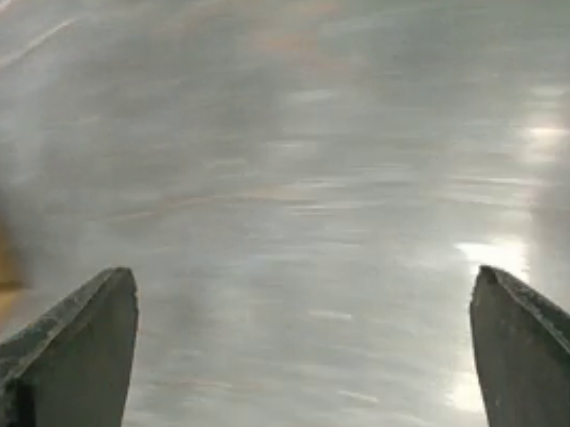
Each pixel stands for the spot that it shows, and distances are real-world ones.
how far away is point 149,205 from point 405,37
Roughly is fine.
approx. 12 cm
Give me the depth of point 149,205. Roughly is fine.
approx. 30 cm
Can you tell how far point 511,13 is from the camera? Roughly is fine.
approx. 22 cm
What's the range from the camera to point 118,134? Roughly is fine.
approx. 31 cm
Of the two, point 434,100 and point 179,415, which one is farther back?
point 179,415
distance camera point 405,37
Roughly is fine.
approx. 24 cm
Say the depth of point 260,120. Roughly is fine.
approx. 27 cm
